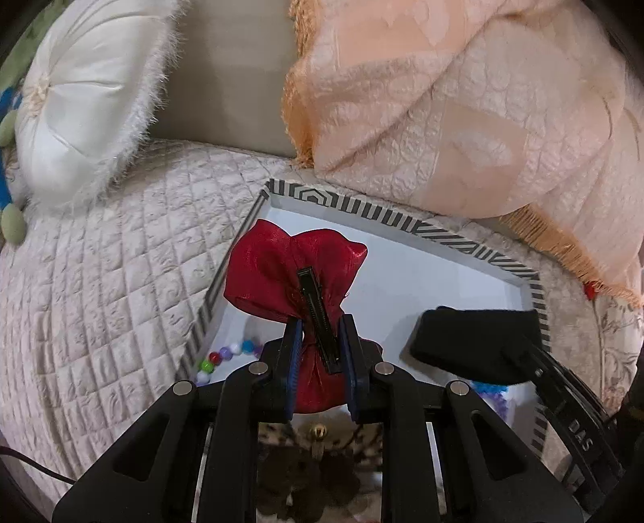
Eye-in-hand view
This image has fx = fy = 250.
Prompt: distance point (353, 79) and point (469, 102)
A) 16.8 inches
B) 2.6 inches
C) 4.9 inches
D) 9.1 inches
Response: C)

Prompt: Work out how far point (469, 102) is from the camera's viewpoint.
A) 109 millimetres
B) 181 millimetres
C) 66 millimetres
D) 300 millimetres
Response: B)

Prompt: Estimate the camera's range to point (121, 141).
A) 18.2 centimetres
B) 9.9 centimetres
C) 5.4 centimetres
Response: A)

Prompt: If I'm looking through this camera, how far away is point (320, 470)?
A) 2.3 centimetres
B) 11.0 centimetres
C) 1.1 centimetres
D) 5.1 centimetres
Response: B)

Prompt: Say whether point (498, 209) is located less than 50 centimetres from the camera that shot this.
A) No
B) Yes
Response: B)

